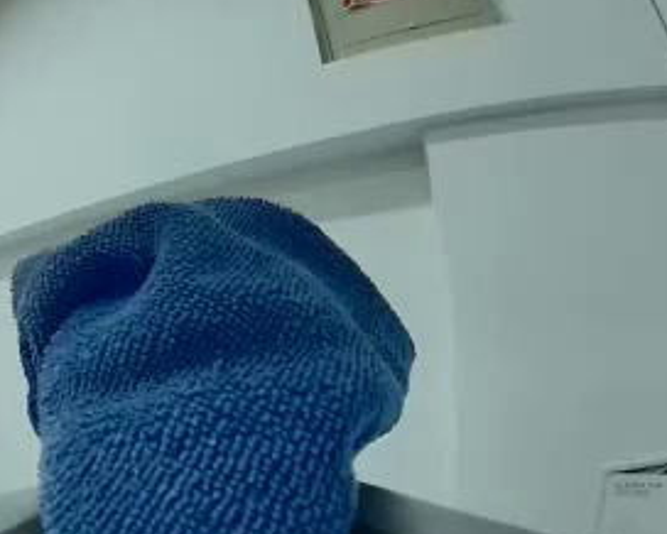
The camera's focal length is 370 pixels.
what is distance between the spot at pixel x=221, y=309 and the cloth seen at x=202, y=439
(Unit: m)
0.024 m
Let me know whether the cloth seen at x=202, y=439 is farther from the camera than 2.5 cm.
yes
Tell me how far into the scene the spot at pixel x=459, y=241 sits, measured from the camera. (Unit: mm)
854 mm
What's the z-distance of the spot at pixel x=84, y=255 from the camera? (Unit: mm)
69 mm
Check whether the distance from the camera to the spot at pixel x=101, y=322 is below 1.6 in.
no
